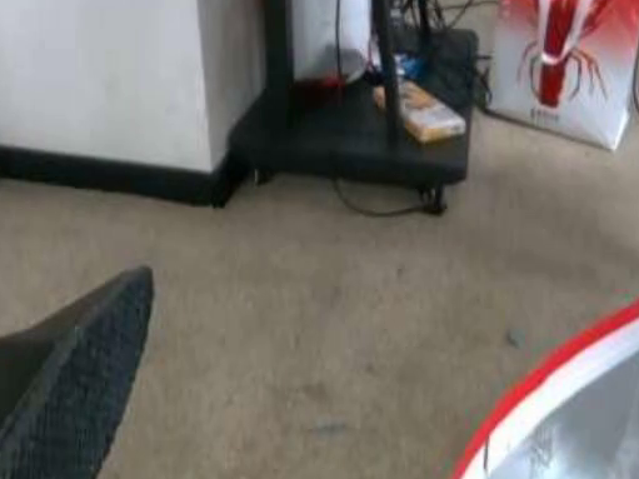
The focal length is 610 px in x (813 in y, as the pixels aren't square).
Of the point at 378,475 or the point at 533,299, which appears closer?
the point at 378,475

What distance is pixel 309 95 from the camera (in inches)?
46.86

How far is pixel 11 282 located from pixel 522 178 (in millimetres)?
869

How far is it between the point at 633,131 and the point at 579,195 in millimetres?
321

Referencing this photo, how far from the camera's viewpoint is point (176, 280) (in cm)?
89.9

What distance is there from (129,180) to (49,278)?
0.213 m

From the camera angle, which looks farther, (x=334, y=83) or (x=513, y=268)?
(x=334, y=83)

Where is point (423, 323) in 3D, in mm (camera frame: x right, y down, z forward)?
(140, 88, 818)

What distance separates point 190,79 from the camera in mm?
981

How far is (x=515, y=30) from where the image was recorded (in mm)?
1254

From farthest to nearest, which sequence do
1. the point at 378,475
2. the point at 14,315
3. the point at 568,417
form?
1. the point at 14,315
2. the point at 378,475
3. the point at 568,417

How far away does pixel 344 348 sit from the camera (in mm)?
781

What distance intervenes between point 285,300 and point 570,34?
2.406ft

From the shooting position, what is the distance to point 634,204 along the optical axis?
3.468ft

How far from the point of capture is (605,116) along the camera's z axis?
47.62 inches

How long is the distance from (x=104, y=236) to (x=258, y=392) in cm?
40.3

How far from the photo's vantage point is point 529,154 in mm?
1201

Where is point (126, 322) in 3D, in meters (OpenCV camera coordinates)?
(-0.034, 0.011, 0.107)

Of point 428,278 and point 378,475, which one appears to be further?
point 428,278

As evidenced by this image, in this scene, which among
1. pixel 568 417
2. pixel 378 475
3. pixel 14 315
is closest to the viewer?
pixel 568 417

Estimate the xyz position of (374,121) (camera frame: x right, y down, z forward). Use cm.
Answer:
(10.0, -15.9, 111.4)

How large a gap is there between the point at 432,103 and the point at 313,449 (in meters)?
0.611

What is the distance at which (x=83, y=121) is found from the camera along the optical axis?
3.483 feet
